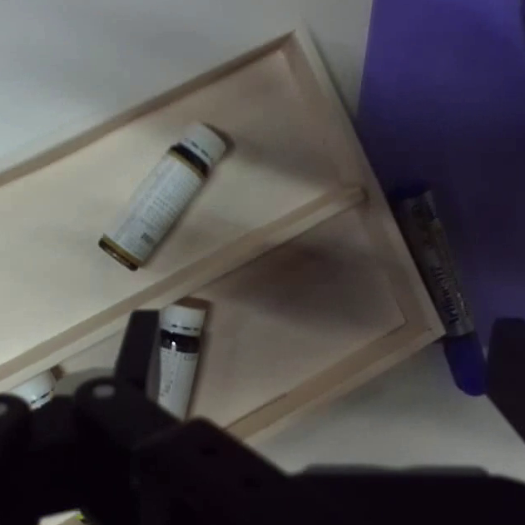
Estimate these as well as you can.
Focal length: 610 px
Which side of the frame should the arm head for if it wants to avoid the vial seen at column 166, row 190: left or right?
right
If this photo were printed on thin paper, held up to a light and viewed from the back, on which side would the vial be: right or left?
right
